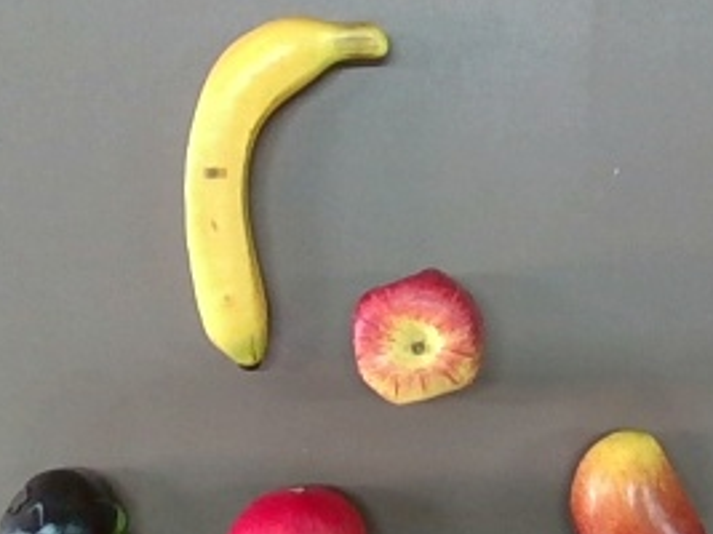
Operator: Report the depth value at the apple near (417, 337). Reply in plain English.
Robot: Roughly 20.0 in.
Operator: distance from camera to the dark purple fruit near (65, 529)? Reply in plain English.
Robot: Somewhere near 21.9 in.
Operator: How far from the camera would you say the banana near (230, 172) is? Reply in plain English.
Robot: It's about 21.1 in away.
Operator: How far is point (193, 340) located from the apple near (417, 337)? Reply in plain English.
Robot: roughly 5.5 in
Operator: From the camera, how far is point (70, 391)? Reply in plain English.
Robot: Its depth is about 23.4 in.
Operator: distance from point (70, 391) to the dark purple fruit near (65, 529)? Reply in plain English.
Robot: Roughly 3.1 in in a straight line.
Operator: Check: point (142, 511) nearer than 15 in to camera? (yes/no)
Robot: No.
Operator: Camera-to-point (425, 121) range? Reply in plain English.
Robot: Approximately 21.7 in.
